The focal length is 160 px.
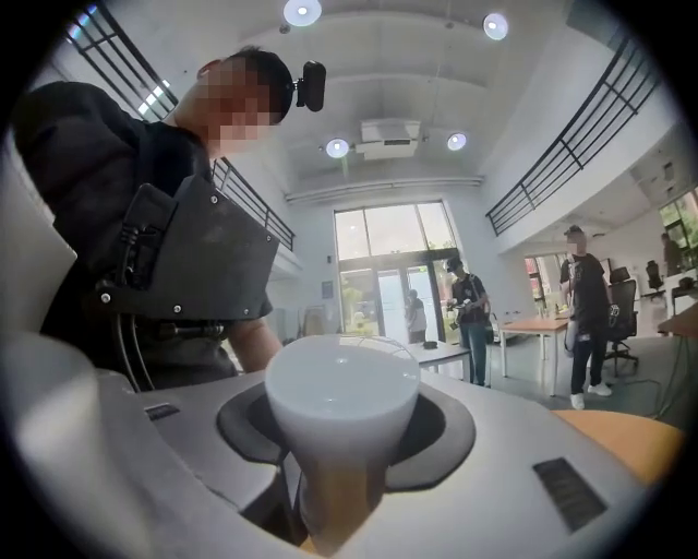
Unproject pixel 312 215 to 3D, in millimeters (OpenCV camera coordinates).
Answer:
(-1353, -2340, 5931)

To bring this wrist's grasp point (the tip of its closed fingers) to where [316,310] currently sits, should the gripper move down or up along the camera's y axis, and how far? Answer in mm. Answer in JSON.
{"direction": "down", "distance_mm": 959}

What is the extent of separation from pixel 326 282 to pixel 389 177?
4.439 m

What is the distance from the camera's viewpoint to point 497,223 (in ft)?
15.261

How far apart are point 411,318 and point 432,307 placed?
2.692 feet

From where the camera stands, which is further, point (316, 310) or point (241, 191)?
point (316, 310)

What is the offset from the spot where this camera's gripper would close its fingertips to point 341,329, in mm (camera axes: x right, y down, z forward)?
(-186, 1537, 4798)

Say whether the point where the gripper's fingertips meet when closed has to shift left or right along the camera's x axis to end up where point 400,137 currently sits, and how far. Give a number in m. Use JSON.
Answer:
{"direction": "right", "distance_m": 1.466}

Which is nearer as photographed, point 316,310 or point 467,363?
point 467,363

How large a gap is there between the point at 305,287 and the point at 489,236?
691.5 centimetres

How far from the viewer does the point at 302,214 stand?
5.973 meters

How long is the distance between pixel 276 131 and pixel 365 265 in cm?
536.5

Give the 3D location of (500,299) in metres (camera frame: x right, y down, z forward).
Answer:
(5.164, 0.759, 4.387)

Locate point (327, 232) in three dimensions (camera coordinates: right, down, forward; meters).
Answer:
(-0.733, -1.626, 5.738)

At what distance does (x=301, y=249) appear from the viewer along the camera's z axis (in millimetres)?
5650

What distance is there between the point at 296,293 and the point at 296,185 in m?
4.241

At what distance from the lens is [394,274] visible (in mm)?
5496

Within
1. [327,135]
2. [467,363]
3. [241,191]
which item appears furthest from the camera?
[327,135]

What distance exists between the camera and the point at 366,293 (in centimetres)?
543.7

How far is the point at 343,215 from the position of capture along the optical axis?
608.0cm

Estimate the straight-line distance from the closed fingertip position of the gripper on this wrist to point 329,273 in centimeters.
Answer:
532.4

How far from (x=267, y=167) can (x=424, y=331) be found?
734.8 cm

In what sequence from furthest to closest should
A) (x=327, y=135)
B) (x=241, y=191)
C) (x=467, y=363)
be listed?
(x=327, y=135)
(x=241, y=191)
(x=467, y=363)

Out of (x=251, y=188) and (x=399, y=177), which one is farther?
(x=399, y=177)

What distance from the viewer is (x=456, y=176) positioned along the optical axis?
5.134 metres

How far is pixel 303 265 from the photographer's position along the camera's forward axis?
216.79 inches

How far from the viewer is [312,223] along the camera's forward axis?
19.217 ft
